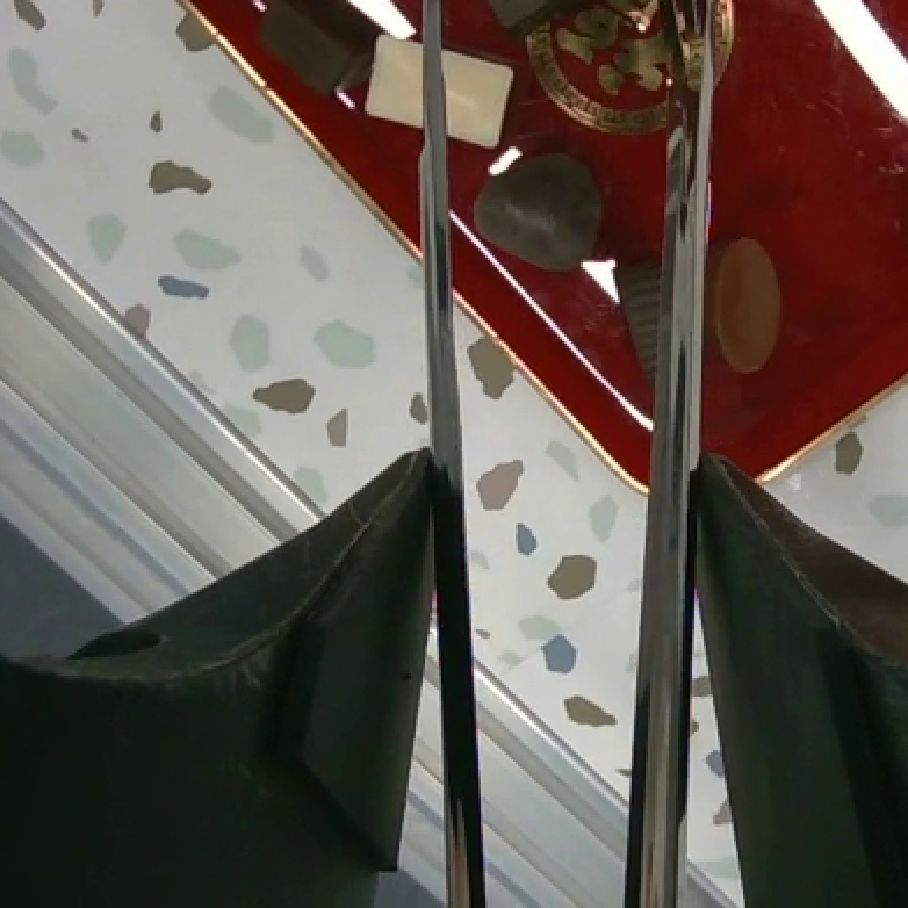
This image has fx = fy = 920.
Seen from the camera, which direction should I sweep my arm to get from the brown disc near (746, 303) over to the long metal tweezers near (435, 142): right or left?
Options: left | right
left
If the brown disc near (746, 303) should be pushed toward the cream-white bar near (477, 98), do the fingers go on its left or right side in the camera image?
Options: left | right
right
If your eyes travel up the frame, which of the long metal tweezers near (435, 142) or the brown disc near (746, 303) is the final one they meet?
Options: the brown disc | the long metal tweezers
the long metal tweezers
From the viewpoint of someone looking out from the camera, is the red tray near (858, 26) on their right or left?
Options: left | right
right
